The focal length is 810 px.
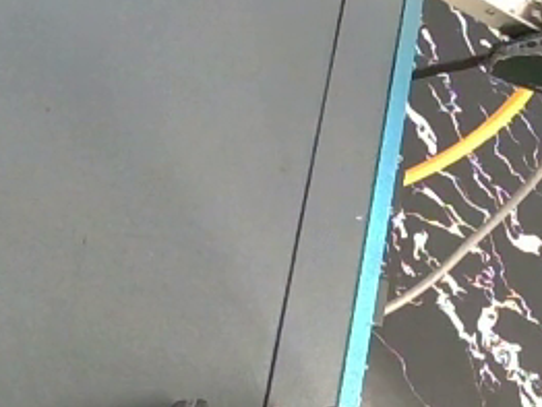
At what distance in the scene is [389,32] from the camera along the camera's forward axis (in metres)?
0.200

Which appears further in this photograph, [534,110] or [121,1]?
[534,110]

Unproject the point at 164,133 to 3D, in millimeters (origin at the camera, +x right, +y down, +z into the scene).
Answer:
(-22, -14, 168)

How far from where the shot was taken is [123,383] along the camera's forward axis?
0.486 feet

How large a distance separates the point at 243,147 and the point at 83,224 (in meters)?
0.039

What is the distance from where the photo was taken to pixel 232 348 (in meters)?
0.159

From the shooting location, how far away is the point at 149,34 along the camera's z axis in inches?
6.84

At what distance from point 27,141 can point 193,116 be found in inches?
1.36

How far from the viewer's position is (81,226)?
155mm

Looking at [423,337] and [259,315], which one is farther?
[423,337]

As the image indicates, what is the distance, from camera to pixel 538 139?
0.676 metres

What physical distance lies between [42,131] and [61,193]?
13 millimetres

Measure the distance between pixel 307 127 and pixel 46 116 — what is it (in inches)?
2.21

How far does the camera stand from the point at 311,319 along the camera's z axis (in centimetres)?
16.8

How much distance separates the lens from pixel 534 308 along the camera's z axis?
2.019 ft

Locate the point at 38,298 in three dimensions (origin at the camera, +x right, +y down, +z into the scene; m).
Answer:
(-0.043, 0.018, 0.147)

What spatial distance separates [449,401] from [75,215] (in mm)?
454

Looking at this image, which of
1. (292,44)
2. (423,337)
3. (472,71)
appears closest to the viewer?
(292,44)

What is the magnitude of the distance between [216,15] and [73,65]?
0.035m

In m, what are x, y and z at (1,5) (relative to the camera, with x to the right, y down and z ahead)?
(-0.052, -0.038, 0.162)

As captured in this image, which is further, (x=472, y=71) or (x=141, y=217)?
(x=472, y=71)

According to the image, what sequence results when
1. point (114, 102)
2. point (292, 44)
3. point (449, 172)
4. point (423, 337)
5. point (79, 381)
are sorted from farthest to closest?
point (449, 172) > point (423, 337) > point (292, 44) > point (114, 102) > point (79, 381)

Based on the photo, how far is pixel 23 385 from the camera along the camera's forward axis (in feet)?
0.462
